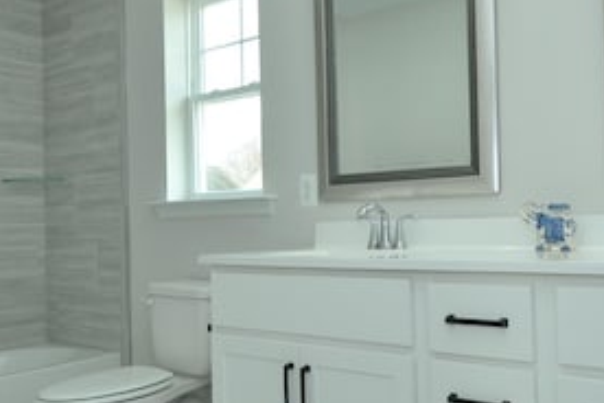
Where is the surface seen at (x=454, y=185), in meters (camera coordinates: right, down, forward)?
(0.49, -0.05, 1.99)

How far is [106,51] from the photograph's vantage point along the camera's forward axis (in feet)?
11.1

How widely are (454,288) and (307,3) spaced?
1.40 metres

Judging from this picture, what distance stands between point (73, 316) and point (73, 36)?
1.48 meters

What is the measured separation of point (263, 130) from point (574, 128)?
129cm

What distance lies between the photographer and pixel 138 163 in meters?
3.21

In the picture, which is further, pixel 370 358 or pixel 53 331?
pixel 53 331

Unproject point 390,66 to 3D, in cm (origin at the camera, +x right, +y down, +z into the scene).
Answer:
(31, -46, 218)

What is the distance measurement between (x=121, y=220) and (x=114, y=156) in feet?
1.03

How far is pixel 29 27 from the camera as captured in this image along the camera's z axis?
12.4 feet

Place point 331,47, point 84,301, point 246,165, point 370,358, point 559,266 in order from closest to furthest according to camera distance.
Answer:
point 559,266, point 370,358, point 331,47, point 246,165, point 84,301

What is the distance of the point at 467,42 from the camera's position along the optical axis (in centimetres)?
195

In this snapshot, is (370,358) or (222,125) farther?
(222,125)

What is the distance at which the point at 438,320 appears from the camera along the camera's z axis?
4.91 ft

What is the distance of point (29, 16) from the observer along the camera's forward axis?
3784 millimetres

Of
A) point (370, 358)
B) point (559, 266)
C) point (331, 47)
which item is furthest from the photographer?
point (331, 47)

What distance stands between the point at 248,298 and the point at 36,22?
2.59 m

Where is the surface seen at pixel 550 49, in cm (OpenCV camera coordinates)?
(72, -44, 176)

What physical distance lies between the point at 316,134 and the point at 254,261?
678mm

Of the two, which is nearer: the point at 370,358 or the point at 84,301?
the point at 370,358

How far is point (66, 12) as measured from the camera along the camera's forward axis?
12.0 feet

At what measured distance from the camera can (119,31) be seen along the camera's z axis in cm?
330

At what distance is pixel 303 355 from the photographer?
5.89ft
